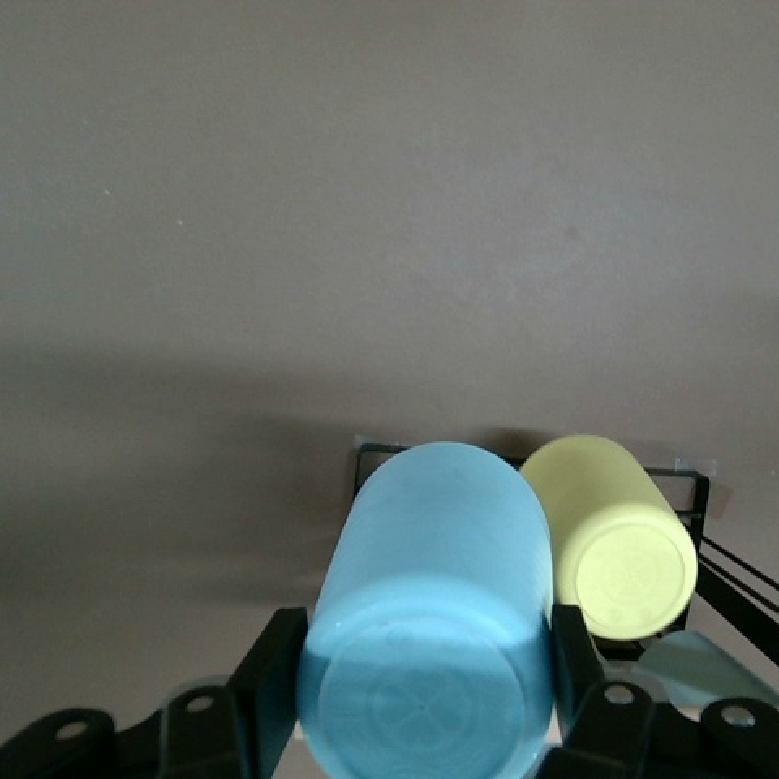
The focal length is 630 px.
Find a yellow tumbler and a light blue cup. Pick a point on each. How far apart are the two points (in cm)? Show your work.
Yellow tumbler: at (620, 544), depth ≈ 23.8 cm
Light blue cup: at (426, 680), depth ≈ 13.1 cm
Gap in the image plane ≈ 6.6 cm
Depth gap = 23.8 - 13.1 = 10.7 cm
Straight-line distance = √(gap in the image plane² + depth gap²) = √(6.6² + 10.7²) = 12.6 cm
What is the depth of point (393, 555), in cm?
14.5
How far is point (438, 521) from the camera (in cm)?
16.0
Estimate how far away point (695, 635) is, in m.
0.35
